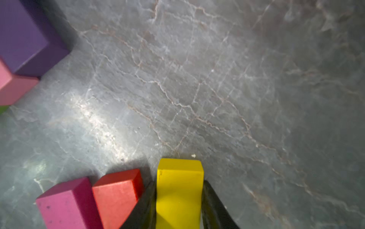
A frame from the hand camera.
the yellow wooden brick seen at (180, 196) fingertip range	1.2 centimetres
